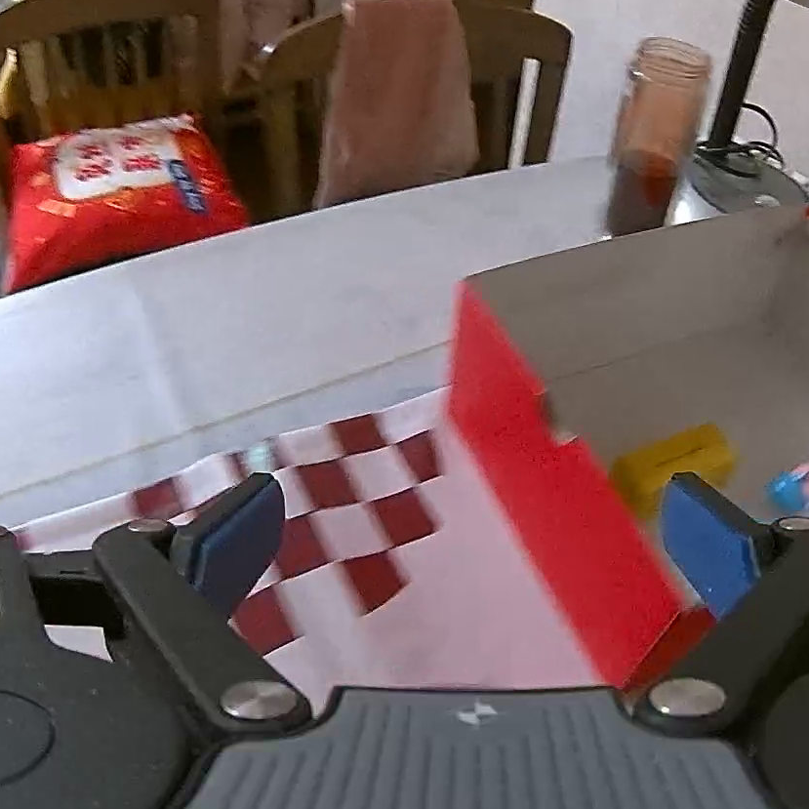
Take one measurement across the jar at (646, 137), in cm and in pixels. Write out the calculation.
Real size ≈ 5.9 cm
Edge pixels: (615, 130), (691, 149)
Size in the image = sqrt((691 - 615)^2 + (149 - 130)^2) = 78 px
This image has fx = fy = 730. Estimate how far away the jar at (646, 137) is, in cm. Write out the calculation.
Distance from the camera = focal length * real size / size in the image = 730 * 5.9 / 78 = 55.2 cm
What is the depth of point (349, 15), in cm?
86.5
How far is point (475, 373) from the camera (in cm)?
38.6
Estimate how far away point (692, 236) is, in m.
0.443
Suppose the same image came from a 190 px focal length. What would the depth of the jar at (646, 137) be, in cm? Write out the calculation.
Distance from the camera = focal length * real size / size in the image = 190 * 5.9 / 78 = 14.4 cm
